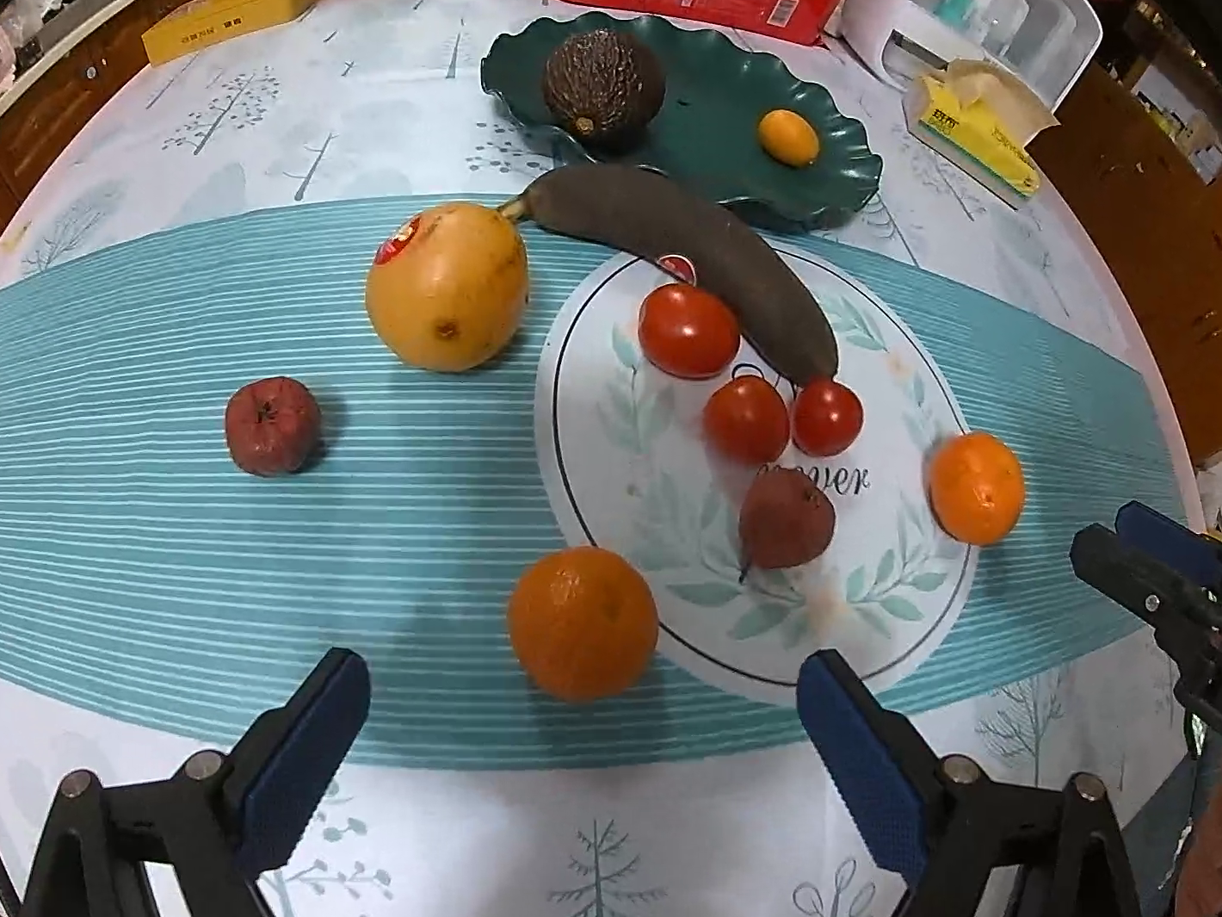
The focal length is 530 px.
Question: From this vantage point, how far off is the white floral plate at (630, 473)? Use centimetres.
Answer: 17.4 centimetres

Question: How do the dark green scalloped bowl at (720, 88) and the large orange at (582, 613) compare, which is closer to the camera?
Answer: the large orange

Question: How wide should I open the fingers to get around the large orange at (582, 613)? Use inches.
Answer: 1.5 inches

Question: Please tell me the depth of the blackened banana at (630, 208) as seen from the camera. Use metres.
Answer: 0.181 metres

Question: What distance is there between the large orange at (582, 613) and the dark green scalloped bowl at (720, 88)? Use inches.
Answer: 13.9 inches

